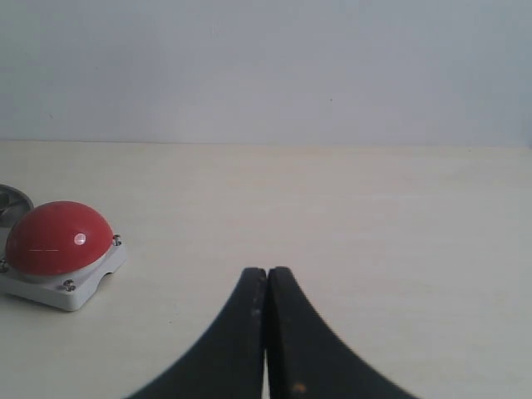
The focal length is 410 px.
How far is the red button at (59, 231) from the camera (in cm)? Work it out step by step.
Physical size ≈ 6.6 cm
Endpoints: (59, 201), (59, 273)
Size in the image = 273 - 201 = 72 px
Depth = focal length * physical size / size in the image = 410 * 6.6 / 72 = 37.6 cm
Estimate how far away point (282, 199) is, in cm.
54.9
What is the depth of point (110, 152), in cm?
66.1
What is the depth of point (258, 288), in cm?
10.1
